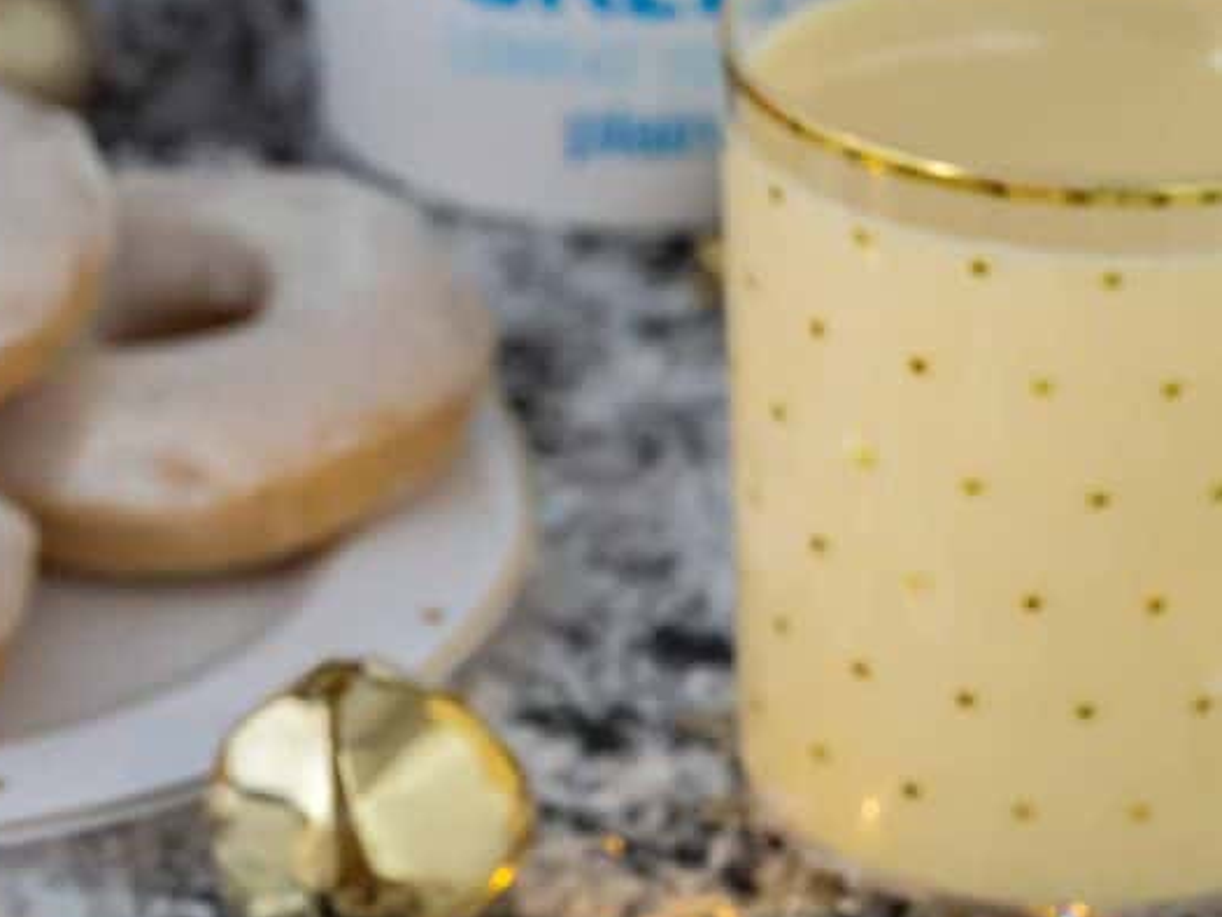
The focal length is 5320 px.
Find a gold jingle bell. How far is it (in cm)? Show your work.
Pixel: (364, 813)
Edges: (208, 818), (531, 804)
Size in the image = sqrt((531 - 208)**2 + (818 - 804)**2) = 323 px
Real size ~ 3.8 cm
Distance = focal length * real size / size in the image = 5320 * 3.8 / 323 = 62.6 cm
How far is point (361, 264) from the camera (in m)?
0.72
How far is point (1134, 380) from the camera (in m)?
0.58
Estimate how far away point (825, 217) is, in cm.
59.5
